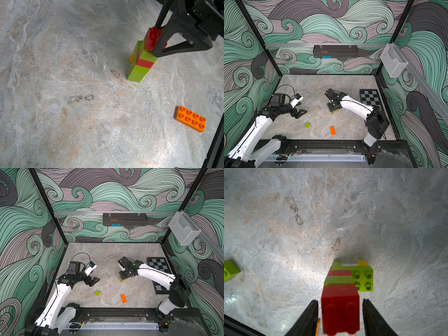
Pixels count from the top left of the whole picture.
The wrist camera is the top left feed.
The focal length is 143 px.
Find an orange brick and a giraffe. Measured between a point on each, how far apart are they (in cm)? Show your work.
Orange brick: at (190, 118), depth ≈ 31.6 cm
Giraffe: at (141, 62), depth ≈ 28.8 cm
Gap across the image ≈ 15.9 cm
Depth gap = 31.6 - 28.8 = 2.8 cm
Straight-line distance = √(gap across the image² + depth gap²) = √(15.9² + 2.8²) = 16.1 cm
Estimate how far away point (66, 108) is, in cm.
29.6
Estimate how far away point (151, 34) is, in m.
0.264
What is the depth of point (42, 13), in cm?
38.1
